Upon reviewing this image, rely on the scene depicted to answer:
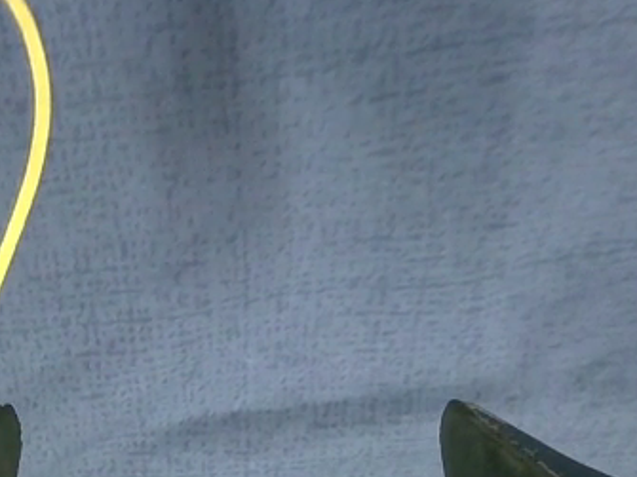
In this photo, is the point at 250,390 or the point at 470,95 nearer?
the point at 470,95

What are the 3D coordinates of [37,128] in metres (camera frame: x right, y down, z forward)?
(-0.069, -0.027, 0.179)

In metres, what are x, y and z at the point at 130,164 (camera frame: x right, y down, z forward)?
(-0.048, -0.019, 0.187)

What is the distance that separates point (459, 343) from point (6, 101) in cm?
14.1

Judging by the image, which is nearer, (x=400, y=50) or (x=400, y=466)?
(x=400, y=50)

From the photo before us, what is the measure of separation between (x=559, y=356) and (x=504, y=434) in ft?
0.373

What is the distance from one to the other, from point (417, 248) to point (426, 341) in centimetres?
3.1

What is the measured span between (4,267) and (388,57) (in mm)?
113

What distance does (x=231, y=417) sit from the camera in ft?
0.739

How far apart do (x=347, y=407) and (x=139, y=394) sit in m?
0.064

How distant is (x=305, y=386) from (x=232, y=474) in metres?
0.041

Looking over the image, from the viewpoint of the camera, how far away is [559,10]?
0.602 ft

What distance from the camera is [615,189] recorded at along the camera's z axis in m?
0.207

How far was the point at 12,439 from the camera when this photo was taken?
0.448 ft

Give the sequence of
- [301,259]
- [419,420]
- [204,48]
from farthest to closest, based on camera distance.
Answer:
[419,420] > [301,259] > [204,48]

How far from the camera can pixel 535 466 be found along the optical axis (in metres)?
0.107

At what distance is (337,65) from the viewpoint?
0.182 metres

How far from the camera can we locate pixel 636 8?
0.610 ft

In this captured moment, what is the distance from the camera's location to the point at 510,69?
18.8 centimetres

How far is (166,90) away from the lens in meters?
0.179

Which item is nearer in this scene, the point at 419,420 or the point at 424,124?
the point at 424,124

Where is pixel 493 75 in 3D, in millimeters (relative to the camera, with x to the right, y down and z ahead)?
(41, -38, 188)

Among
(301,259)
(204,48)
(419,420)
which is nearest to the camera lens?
(204,48)
